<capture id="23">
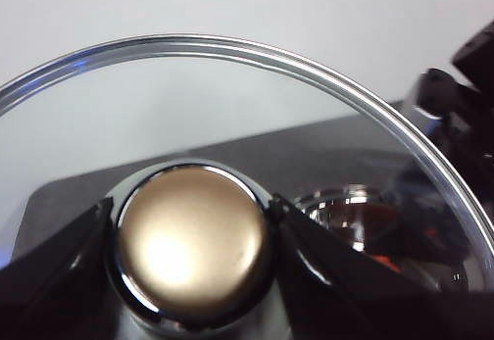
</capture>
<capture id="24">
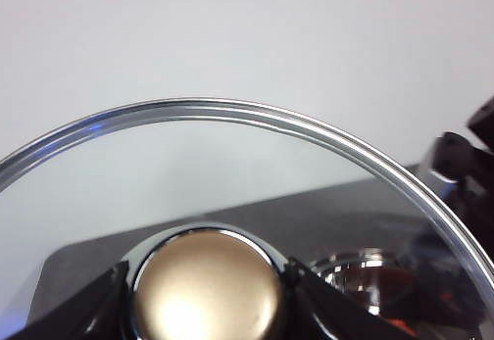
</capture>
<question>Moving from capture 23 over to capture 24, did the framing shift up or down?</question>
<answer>up</answer>
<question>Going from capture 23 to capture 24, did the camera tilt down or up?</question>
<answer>up</answer>
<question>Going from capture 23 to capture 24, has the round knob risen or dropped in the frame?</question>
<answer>dropped</answer>
